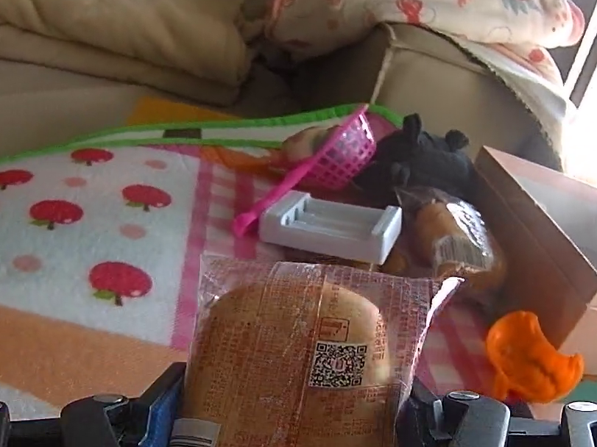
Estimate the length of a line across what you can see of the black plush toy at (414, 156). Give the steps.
Actual size ≈ 5.2 cm
Edges: (412, 114), (416, 185)
Size in pixels = √((416 − 412)² + (185 − 114)²) = 71 px
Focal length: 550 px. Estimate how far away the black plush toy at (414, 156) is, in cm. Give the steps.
Distance = focal length × actual size / size in pixels = 550 × 5.2 / 71 = 40.3 cm
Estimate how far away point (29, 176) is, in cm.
32.1
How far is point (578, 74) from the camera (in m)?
3.000
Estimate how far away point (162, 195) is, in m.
0.336
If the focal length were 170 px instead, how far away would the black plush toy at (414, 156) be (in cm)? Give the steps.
Distance = focal length × actual size / size in pixels = 170 × 5.2 / 71 = 12.5 cm
